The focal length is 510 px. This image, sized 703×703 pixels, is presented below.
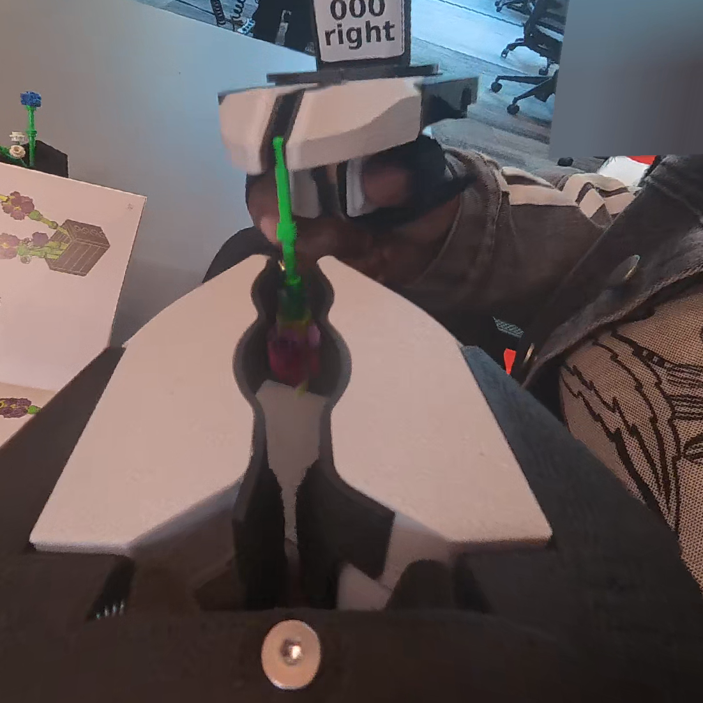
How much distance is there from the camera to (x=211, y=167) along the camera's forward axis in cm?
38.7

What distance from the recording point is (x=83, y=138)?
1.186 feet

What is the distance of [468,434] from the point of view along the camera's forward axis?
0.266 feet

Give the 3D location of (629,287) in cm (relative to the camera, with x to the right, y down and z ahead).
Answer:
(11.9, -3.0, 23.8)

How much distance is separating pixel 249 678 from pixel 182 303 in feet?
0.235

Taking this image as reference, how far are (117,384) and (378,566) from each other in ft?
0.164

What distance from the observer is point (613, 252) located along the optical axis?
0.263 meters

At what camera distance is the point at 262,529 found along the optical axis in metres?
0.211

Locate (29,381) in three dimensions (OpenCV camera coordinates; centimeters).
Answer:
(-14.3, 1.2, 21.4)

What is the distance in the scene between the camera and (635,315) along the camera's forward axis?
0.760ft

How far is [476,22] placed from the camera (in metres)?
4.639

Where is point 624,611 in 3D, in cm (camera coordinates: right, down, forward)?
(2.9, 2.8, 6.3)

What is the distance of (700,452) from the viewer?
7.22 inches

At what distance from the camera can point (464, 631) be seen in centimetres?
5.6
